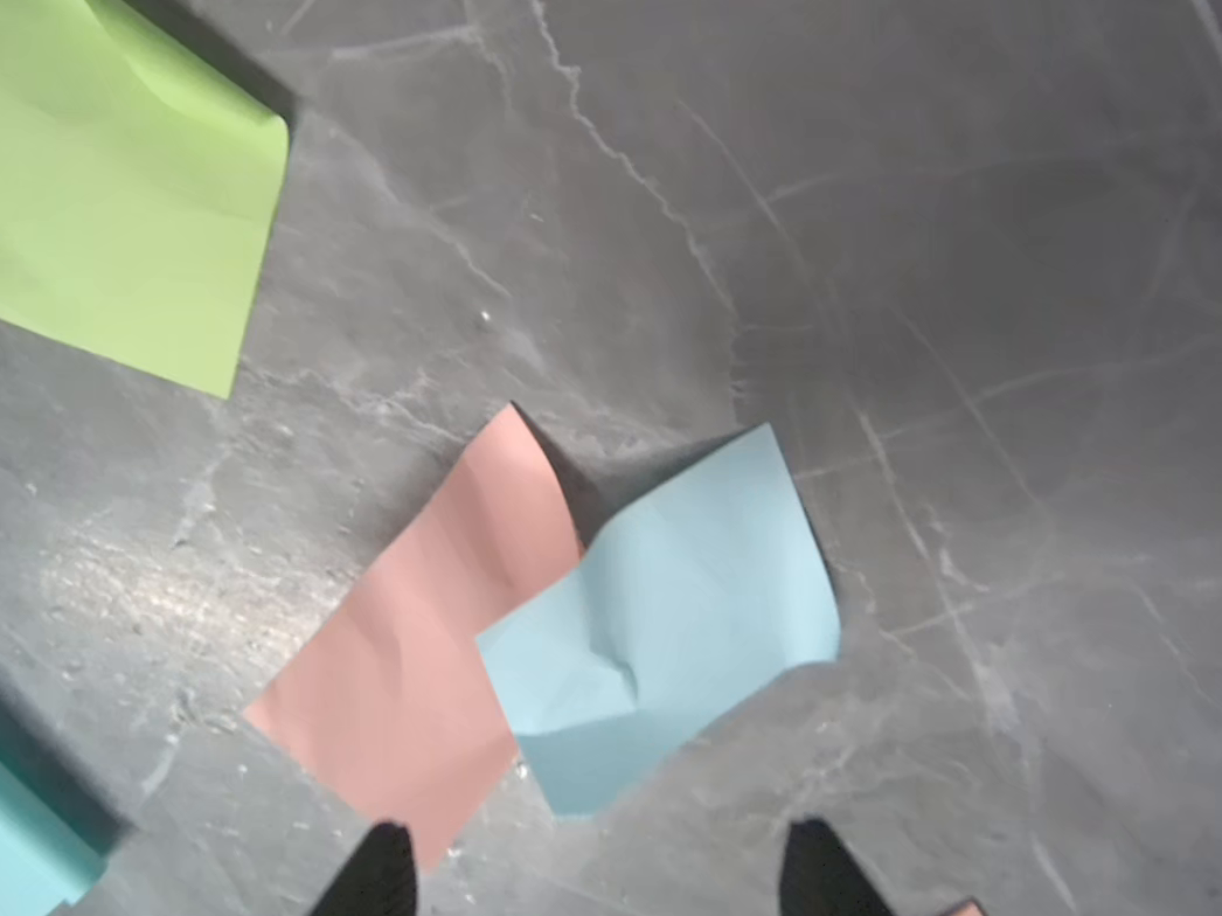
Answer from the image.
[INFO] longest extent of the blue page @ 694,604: 0.073 m
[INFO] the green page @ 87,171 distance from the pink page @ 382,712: 0.118 m
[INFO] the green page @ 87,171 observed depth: 0.158 m
